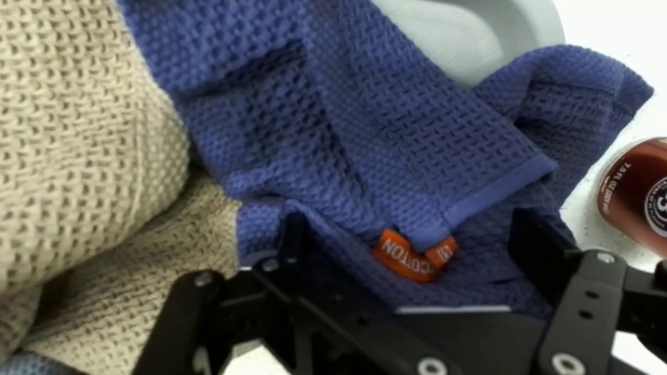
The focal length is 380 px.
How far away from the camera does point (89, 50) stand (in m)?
0.131

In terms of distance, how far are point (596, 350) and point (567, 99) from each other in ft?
0.404

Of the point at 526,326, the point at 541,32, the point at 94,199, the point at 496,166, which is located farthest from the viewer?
the point at 541,32

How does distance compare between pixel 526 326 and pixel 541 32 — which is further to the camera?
pixel 541 32

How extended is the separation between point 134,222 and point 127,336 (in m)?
0.044

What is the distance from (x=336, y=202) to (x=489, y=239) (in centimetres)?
6.3

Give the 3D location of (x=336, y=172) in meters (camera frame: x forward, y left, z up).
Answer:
(0.141, 0.000, 0.006)

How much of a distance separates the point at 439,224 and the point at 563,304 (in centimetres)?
5.6

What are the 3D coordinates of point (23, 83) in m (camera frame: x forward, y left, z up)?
(0.122, 0.100, 0.033)

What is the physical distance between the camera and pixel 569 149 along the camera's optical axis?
6.77 inches

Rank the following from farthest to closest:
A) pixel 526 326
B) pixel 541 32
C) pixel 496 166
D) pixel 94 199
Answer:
pixel 541 32, pixel 496 166, pixel 94 199, pixel 526 326

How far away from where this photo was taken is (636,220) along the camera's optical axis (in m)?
0.192

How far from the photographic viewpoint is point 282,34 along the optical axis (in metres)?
0.129

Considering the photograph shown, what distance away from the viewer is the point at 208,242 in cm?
15.9

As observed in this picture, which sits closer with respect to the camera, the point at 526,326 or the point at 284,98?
the point at 526,326

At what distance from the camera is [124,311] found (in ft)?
0.471

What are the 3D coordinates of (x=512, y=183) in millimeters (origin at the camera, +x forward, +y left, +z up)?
(144, -66, 2)

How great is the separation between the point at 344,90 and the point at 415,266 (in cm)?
7.1

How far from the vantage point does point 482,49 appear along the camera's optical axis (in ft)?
0.552

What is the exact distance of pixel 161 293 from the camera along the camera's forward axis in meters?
0.148

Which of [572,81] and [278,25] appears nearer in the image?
[278,25]

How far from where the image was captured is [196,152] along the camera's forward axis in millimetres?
147

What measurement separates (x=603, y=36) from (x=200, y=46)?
178 millimetres
